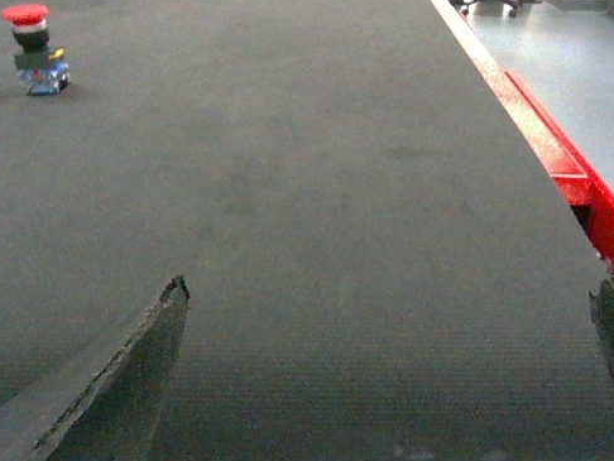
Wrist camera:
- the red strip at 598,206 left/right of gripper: Right
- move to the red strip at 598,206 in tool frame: Right by 17.3 cm, down by 13.0 cm and forward by 23.1 cm
